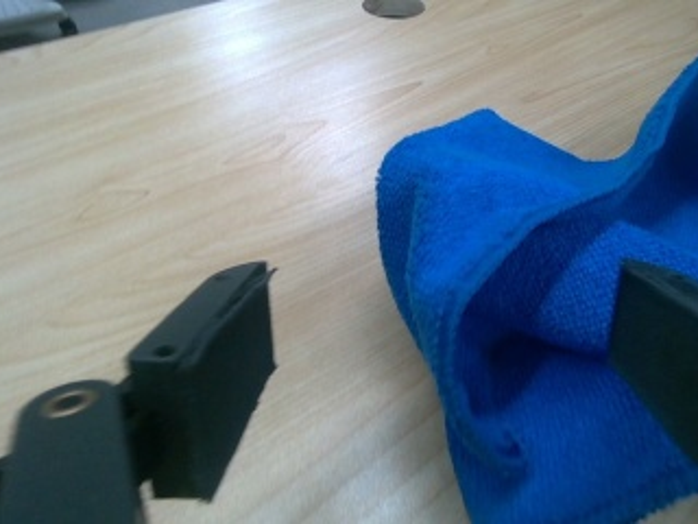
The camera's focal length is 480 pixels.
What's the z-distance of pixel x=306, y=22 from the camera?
35.1cm.
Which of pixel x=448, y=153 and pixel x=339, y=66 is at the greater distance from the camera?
The farther one is pixel x=339, y=66.
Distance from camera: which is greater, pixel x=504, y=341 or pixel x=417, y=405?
Pixel x=417, y=405 sits farther back.
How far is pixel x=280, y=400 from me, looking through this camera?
16.0cm or so.
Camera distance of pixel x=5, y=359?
Depth: 17.5cm.
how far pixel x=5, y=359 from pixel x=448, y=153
About 16.6cm.
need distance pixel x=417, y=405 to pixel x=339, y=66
I'd say 23.2cm.
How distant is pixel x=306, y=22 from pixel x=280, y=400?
Straight line: 29.2cm.
